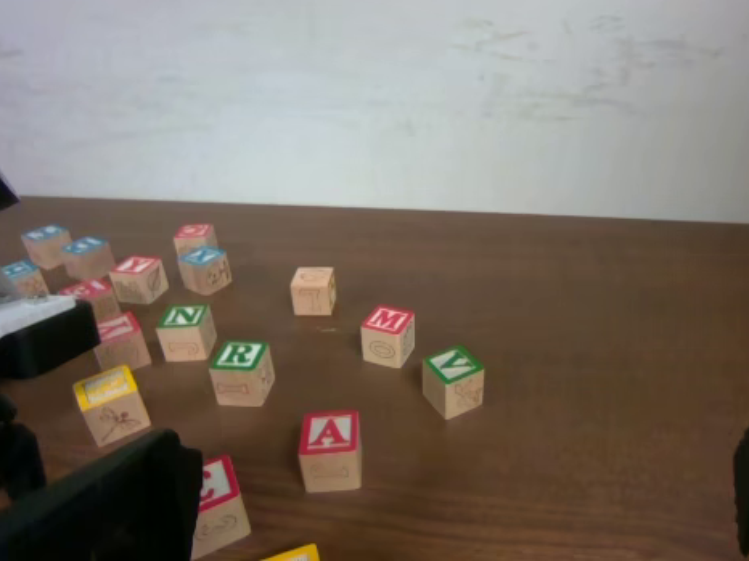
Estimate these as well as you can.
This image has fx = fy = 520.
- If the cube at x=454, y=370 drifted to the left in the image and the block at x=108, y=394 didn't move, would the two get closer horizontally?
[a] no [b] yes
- b
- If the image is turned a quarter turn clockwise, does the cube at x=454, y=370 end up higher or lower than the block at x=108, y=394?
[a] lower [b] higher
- a
